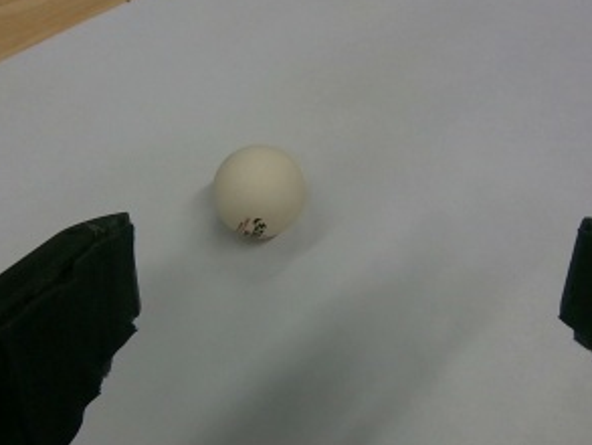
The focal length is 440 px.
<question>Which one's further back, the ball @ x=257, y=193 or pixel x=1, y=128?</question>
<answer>pixel x=1, y=128</answer>
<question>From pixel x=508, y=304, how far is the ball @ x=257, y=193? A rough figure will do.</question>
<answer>roughly 120 millimetres</answer>
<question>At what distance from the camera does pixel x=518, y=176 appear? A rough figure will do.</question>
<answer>roughly 222 millimetres</answer>
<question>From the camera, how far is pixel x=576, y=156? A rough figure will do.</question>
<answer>roughly 228 millimetres</answer>
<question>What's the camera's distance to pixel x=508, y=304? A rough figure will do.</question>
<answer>roughly 190 millimetres</answer>
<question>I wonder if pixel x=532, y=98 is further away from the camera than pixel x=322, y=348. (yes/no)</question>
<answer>yes</answer>
